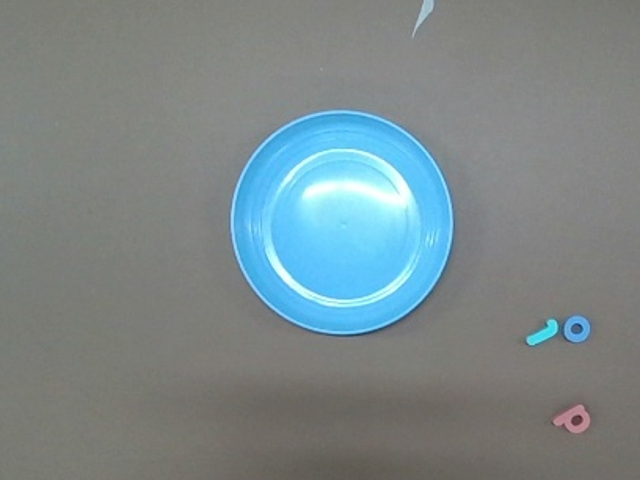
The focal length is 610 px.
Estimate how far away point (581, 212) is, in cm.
56.2
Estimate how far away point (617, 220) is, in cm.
56.3
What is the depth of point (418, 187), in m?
0.550
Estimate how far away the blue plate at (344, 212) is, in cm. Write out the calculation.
True span ≈ 19.6 cm
Opposite edges: (341, 112), (341, 333)
Apparent span = 333 - 112 = 221 px
Distance from the camera = focal length · true span / apparent span = 610 · 19.6 / 221 = 54.1 cm
